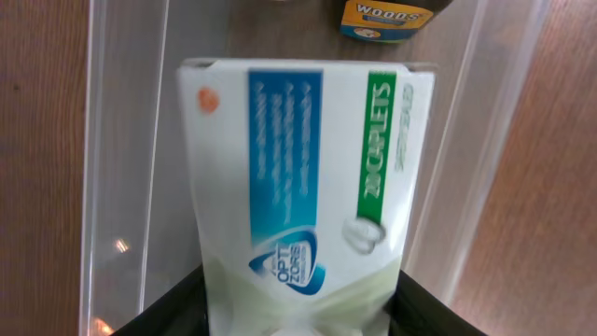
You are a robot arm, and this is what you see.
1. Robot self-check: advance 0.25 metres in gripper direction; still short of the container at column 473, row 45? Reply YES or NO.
NO
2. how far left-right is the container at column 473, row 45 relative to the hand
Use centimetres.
10 centimetres to the right to line up with the container at column 473, row 45.
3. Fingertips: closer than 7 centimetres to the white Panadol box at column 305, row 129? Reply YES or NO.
YES
